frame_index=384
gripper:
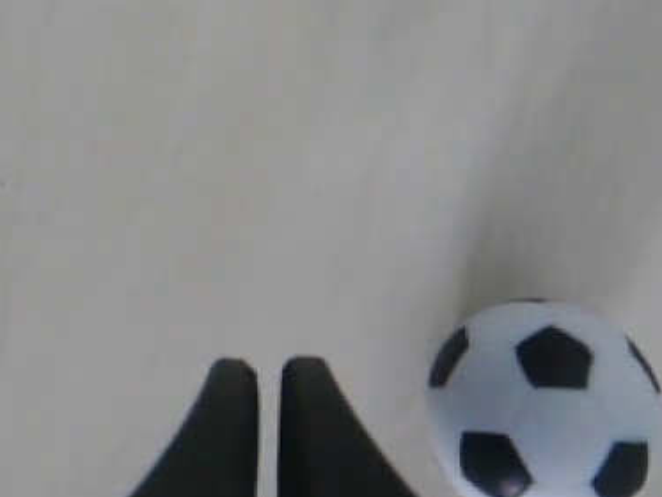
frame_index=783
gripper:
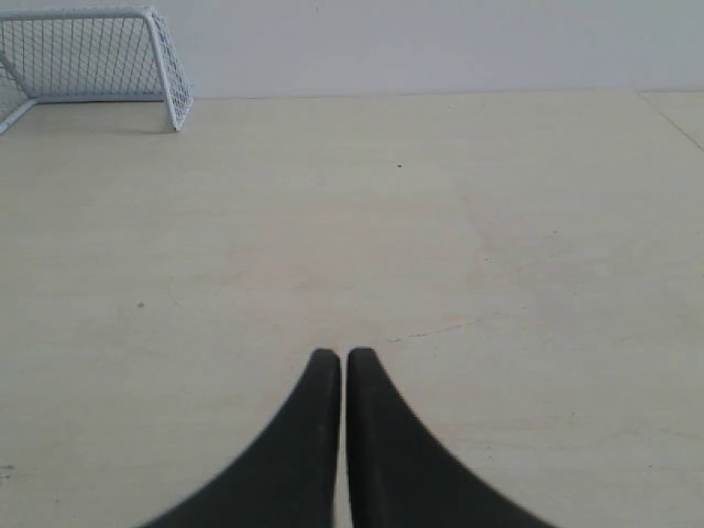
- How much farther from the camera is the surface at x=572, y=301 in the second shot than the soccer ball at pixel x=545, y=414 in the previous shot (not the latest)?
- 9.7 inches
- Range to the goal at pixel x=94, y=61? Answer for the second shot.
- 24.2 inches
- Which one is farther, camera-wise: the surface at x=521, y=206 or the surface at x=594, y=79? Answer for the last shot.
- the surface at x=594, y=79
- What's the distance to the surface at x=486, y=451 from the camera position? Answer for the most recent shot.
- 11.3 inches
